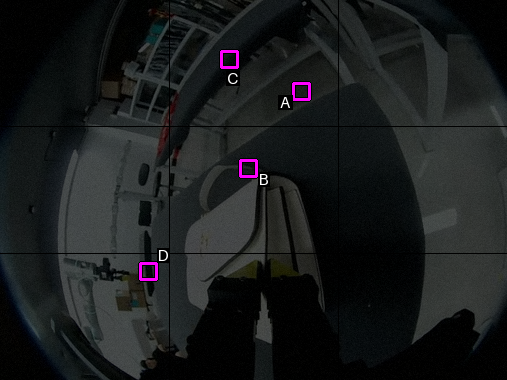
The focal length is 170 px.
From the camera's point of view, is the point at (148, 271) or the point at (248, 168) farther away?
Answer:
The point at (148, 271).
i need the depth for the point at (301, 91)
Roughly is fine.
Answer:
About 122 centimetres.
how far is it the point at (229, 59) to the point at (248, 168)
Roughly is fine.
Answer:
About 59 centimetres.
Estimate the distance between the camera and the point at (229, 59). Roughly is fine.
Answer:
About 50 centimetres.
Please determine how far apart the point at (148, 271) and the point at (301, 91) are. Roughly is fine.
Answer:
About 225 centimetres.
